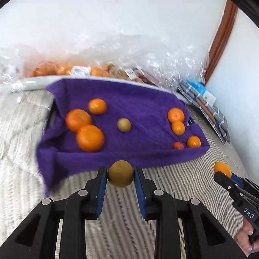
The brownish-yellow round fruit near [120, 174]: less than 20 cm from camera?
Yes.
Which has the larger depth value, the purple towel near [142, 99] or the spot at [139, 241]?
Probably the purple towel near [142, 99].
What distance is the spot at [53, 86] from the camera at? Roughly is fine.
21 cm.
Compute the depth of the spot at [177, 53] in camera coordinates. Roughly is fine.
32 cm from the camera.
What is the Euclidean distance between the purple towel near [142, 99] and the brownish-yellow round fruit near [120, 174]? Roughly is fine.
Roughly 25 cm in a straight line.
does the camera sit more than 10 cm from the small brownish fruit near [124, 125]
Yes.
